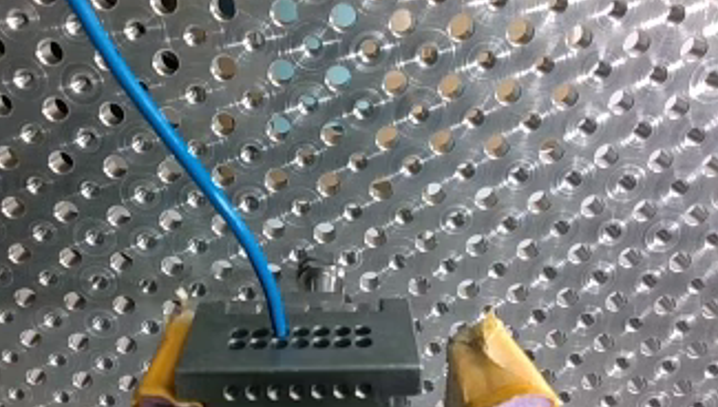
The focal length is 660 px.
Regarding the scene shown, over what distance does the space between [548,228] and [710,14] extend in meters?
0.090

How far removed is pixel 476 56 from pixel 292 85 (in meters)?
0.065

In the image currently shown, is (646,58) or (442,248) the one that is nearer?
(646,58)

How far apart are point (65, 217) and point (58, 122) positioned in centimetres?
3.8

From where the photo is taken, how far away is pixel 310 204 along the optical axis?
25.7cm

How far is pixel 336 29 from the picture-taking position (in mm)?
232

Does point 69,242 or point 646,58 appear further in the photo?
point 69,242

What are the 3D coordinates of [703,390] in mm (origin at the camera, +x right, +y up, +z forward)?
(150, -82, 295)

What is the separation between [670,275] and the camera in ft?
0.895

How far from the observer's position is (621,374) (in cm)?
29.1

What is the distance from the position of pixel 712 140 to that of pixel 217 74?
0.592 ft

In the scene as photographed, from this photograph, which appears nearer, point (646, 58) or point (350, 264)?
point (646, 58)

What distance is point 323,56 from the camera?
0.236 meters

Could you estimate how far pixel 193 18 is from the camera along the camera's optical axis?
0.752 feet

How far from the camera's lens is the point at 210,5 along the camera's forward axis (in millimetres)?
228

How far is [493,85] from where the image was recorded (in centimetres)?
24.1

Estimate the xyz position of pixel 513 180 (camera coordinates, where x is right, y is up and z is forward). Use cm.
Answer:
(5.8, 0.9, 25.5)

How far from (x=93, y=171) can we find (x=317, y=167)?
8.4 centimetres

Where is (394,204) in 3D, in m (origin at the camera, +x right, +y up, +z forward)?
(0.014, 0.000, 0.258)

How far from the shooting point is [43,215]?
0.255 meters

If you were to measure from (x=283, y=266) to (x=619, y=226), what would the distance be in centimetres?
13.2
